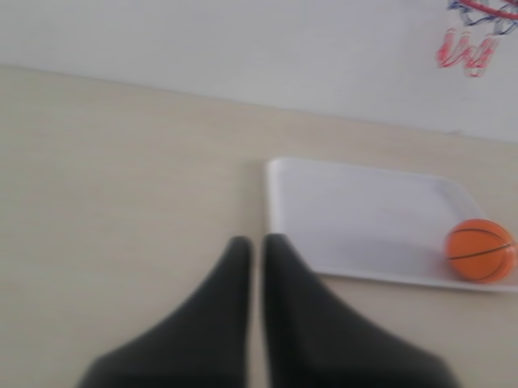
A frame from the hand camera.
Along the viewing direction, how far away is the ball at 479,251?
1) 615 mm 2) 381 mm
2
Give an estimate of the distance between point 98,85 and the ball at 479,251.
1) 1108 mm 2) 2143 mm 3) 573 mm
3
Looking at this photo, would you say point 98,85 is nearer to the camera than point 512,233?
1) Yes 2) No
2
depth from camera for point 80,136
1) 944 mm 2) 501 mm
2
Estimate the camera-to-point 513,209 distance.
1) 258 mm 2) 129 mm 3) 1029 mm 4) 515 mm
4
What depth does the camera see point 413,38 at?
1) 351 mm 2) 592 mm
2
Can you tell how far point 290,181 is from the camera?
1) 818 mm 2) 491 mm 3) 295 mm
2
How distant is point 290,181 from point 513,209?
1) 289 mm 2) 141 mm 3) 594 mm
1
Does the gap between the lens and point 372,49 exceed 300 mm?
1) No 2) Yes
2
